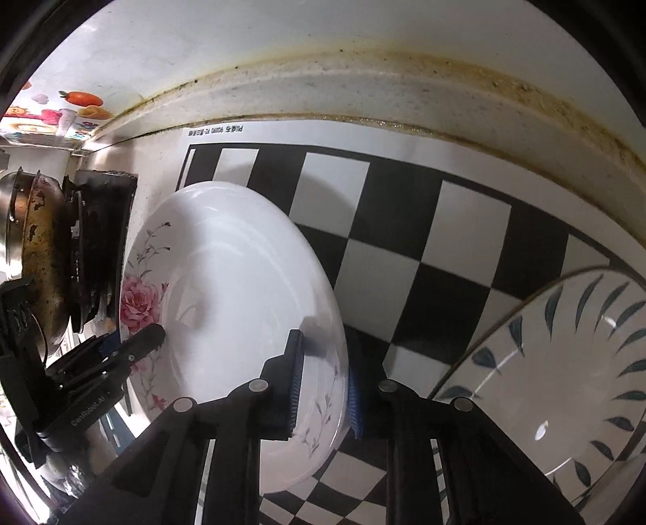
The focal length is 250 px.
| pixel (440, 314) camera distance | 11.0 centimeters |
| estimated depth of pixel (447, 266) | 10.7 centimeters |
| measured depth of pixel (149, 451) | 4.2 centimeters |
